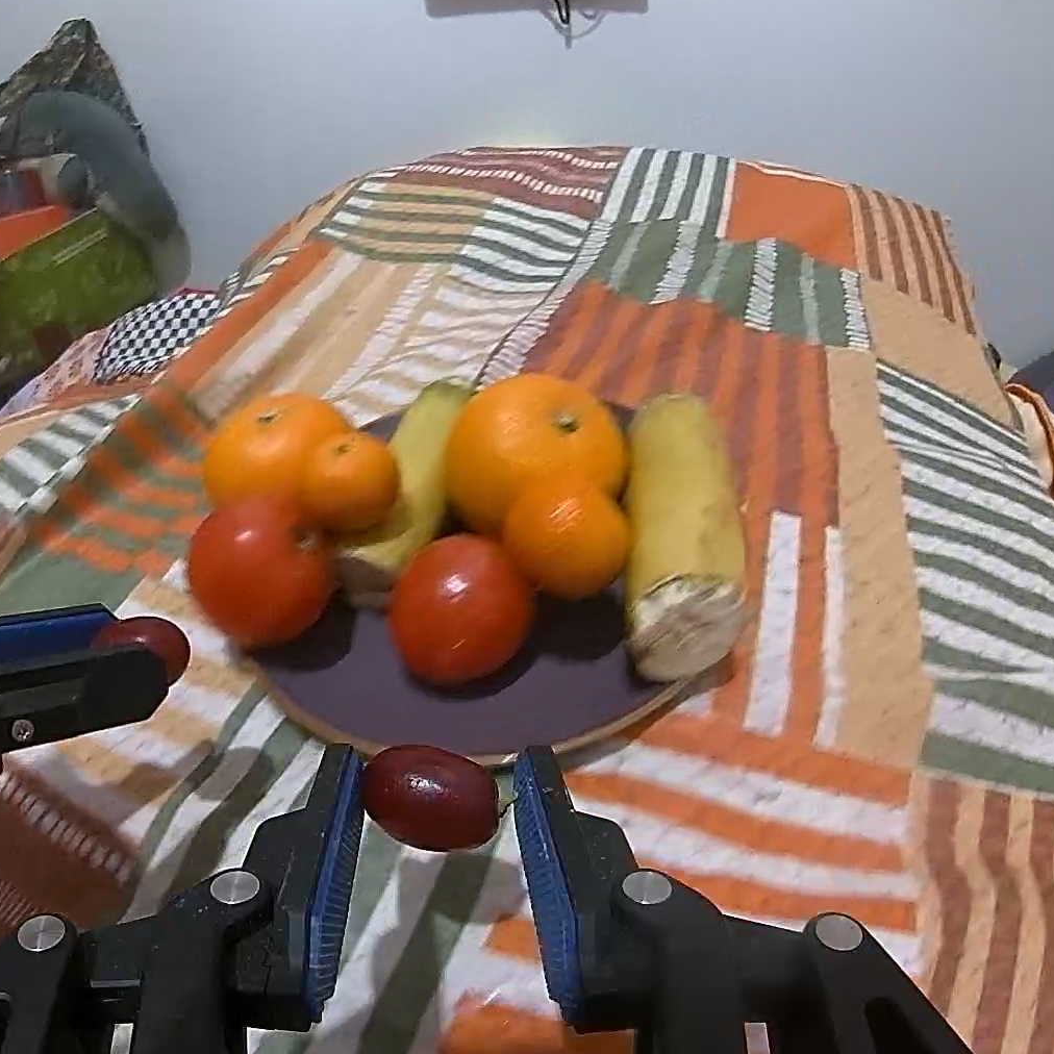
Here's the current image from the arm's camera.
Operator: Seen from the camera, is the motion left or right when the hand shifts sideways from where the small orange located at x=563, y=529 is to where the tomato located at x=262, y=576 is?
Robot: left
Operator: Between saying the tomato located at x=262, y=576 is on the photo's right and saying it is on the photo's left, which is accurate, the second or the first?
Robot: the second
